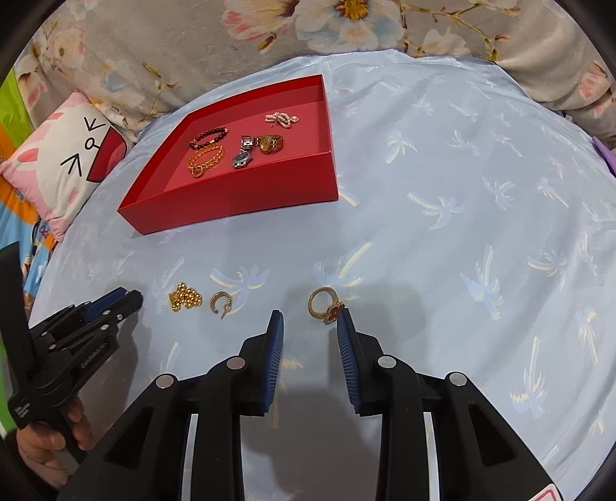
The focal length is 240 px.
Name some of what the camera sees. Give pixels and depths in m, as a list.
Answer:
- red stone [325,306]: 0.153 m

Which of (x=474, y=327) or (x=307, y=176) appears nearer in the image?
(x=474, y=327)

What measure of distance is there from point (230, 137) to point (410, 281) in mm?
323

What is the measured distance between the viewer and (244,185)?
0.18 metres

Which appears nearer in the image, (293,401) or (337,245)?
(293,401)

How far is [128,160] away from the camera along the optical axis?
1.336 ft

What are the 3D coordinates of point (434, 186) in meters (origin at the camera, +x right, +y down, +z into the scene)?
(0.113, -0.066, 0.188)

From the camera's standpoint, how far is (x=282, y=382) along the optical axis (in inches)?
5.20

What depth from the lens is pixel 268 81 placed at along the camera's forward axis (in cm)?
38.0

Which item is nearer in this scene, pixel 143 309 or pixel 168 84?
pixel 143 309

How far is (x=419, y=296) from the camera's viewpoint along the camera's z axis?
0.14 metres

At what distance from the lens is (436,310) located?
13.5cm

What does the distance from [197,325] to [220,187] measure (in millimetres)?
113

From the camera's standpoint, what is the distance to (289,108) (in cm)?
32.5

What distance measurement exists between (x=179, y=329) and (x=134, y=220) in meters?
0.15

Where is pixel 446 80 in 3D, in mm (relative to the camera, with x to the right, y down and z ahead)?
(228, -298, 263)

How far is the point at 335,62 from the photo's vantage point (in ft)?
1.13

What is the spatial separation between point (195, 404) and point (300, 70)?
0.51m
